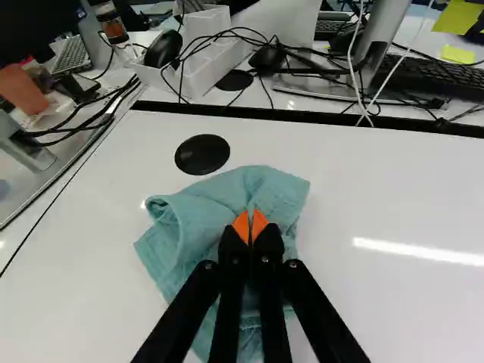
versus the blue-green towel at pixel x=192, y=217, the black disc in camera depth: farther
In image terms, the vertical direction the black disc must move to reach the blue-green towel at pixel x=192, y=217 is down.
